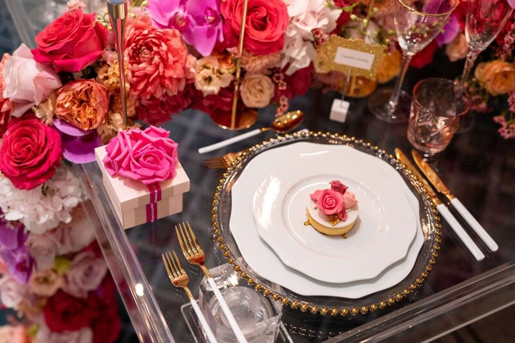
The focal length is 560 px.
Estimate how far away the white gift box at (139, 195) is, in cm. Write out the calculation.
Edge pixels: (103, 185), (190, 185)
True size ≈ 15.7 cm
Apparent size = 190 − 103 = 87 px
Depth = focal length × true size / apparent size = 560 × 15.7 / 87 = 101.1 cm
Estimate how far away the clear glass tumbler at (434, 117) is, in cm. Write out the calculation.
Edge pixels: (431, 77), (431, 156)
True size ≈ 17.7 cm
Apparent size = 156 − 77 = 79 px
Depth = focal length × true size / apparent size = 560 × 17.7 / 79 = 125.5 cm
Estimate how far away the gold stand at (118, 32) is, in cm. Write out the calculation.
Edge pixels: (122, 0), (123, 129)
True size ≈ 21.7 cm
Apparent size = √((123 − 122)² + (129 − 0)²) = 129 px
Depth = focal length × true size / apparent size = 560 × 21.7 / 129 = 94.2 cm
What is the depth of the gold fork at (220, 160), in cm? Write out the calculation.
Edge pixels: (204, 161), (240, 152)
True size ≈ 7.9 cm
Apparent size = √((240 − 204)² + (161 − 152)²) = 37 px
Depth = focal length × true size / apparent size = 560 × 7.9 / 37 = 119.6 cm
